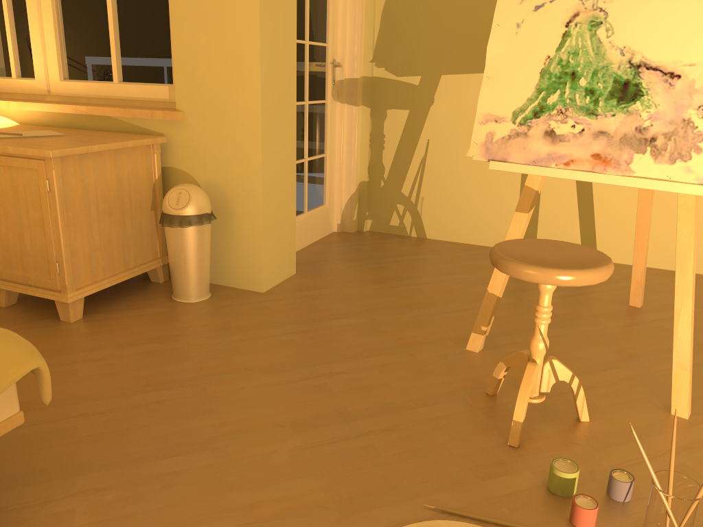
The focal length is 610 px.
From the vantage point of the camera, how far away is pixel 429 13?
367cm

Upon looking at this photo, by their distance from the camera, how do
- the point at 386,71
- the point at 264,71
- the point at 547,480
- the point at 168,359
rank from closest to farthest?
the point at 547,480 < the point at 168,359 < the point at 264,71 < the point at 386,71

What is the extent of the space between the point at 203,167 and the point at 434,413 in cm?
166

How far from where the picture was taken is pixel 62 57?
325 centimetres

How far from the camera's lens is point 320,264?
135 inches

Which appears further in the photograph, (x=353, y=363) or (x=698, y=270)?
(x=698, y=270)

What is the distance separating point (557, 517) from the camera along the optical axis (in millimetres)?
1508

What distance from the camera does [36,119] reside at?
3.23m

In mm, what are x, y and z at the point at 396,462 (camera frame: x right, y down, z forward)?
(125, 556, 1699)

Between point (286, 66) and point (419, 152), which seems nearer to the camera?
point (286, 66)

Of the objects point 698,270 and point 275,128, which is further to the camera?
point 698,270

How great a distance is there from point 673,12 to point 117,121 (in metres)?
2.45

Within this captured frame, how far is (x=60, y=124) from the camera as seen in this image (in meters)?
3.18

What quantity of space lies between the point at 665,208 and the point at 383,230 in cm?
172

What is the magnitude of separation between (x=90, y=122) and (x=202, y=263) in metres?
1.02

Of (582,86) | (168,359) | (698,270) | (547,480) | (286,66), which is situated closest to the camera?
(547,480)

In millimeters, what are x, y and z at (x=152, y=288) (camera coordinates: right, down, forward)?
(-975, 123, 2977)

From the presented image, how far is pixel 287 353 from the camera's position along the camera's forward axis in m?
2.33

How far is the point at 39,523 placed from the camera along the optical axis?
4.70 ft

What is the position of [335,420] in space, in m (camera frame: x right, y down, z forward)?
(-0.05, 0.49, 1.89)

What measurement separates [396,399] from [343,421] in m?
0.23

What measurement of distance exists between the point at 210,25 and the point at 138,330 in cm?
137

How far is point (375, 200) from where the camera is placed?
4.12 metres
